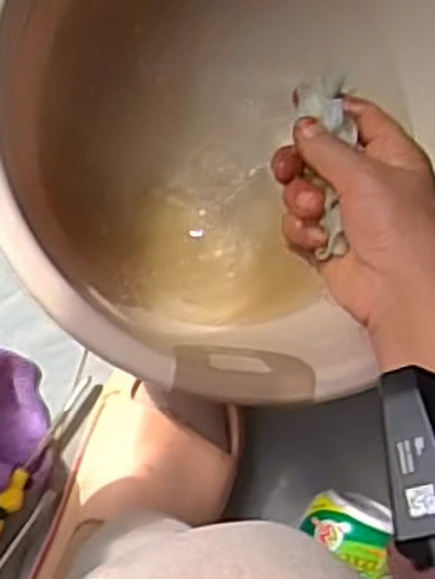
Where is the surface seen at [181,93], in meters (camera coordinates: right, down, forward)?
(-0.028, -0.148, 0.683)

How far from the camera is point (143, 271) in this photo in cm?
66.5

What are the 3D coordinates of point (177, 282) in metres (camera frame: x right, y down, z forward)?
(-0.030, -0.005, 0.674)

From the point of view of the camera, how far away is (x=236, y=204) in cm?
69.0

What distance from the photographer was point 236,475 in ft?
2.281

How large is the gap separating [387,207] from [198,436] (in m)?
0.269

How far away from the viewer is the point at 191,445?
649 mm

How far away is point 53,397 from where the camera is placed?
67.7 centimetres

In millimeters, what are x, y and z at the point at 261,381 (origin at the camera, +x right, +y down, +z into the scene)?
(27, 58, 573)

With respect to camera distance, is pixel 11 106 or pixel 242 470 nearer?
pixel 11 106

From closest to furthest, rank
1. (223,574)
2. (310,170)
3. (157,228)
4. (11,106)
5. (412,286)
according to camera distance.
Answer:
(223,574) → (412,286) → (310,170) → (11,106) → (157,228)

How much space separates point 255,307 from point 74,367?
14.4 centimetres

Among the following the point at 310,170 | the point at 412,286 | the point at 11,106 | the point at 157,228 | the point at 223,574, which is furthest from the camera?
the point at 157,228

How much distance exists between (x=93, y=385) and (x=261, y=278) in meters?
0.151

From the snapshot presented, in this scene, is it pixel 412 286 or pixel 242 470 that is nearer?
pixel 412 286

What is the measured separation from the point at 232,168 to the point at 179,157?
42mm

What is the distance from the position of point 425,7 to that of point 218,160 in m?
0.182

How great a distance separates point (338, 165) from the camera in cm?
48.3

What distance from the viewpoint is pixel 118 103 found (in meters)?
0.661

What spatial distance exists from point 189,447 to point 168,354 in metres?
0.114

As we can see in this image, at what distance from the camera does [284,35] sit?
0.696m

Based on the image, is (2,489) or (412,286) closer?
(412,286)

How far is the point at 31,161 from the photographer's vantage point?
2.071 feet
